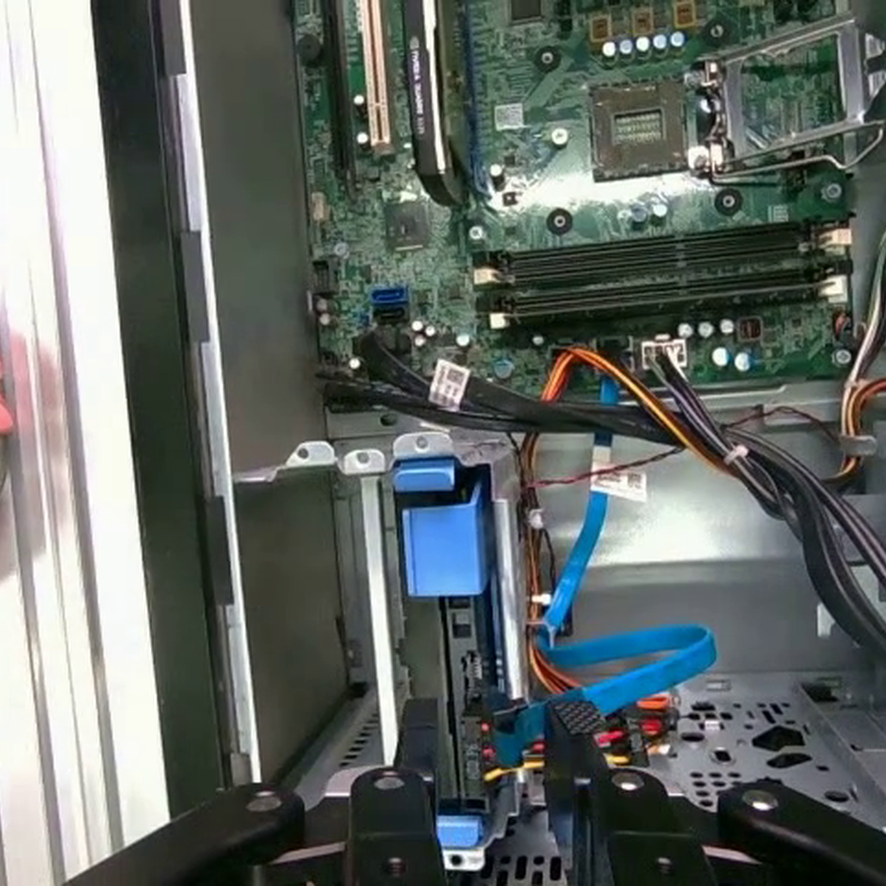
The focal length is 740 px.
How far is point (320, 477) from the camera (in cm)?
36.2
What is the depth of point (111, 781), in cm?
41.8
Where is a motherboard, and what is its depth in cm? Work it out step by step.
Position in the image: (528, 192)
Edge pixels: (309, 196), (850, 196)
Apparent size = 850 − 309 = 541 px
Physical size ≈ 24.8 cm
Depth = focal length × physical size / apparent size = 740 × 24.8 / 541 = 33.9 cm
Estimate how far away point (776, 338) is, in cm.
32.8
